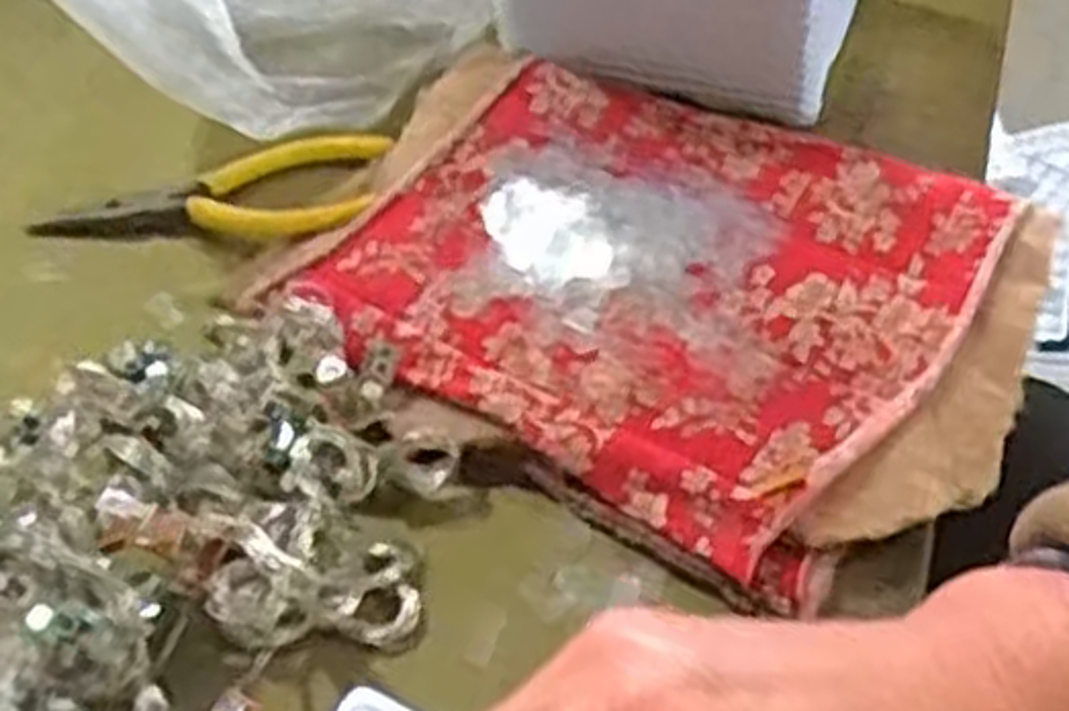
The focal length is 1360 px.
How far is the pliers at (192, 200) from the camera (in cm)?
49.1
